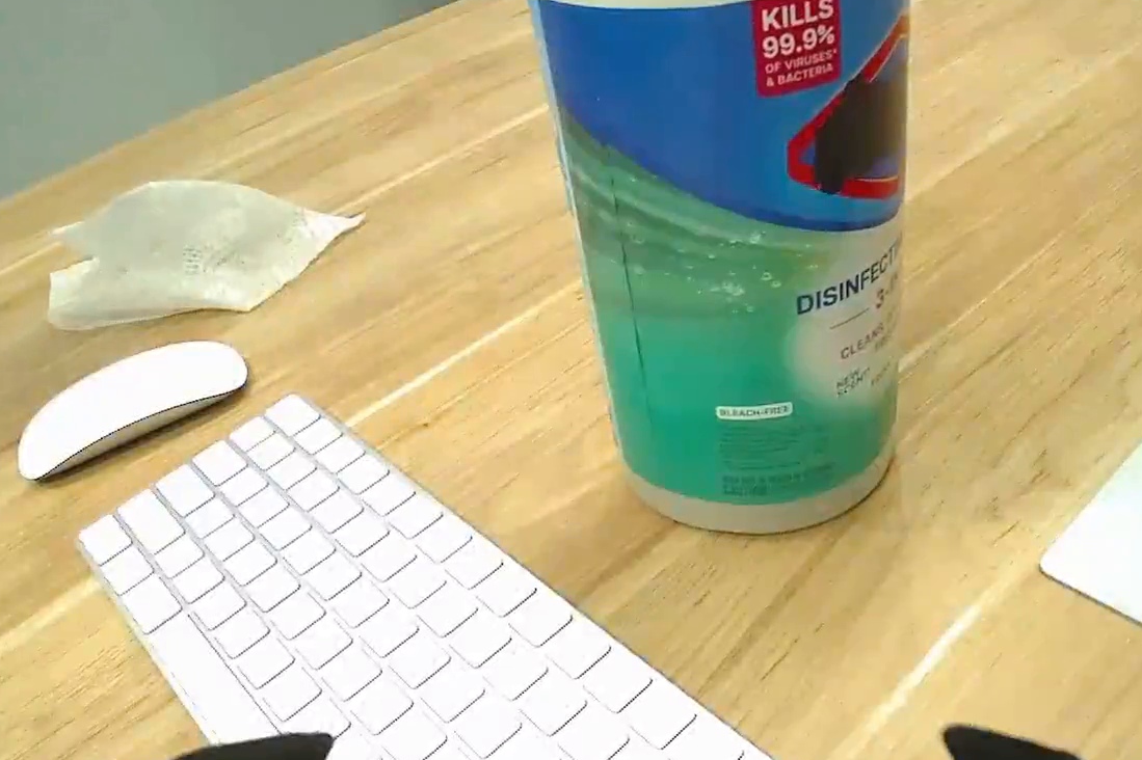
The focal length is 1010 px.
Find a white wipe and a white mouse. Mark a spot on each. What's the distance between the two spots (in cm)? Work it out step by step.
White wipe: at (173, 244), depth ≈ 56.6 cm
White mouse: at (154, 387), depth ≈ 46.2 cm
Difference across the image ≈ 10.1 cm
Depth difference = 56.6 - 46.2 = 10.4 cm
Total distance = √(difference across the image² + depth difference²) = √(10.1² + 10.4²) = 14.5 cm
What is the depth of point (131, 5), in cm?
175.3
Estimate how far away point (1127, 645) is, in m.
0.303
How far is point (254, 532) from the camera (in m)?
0.388
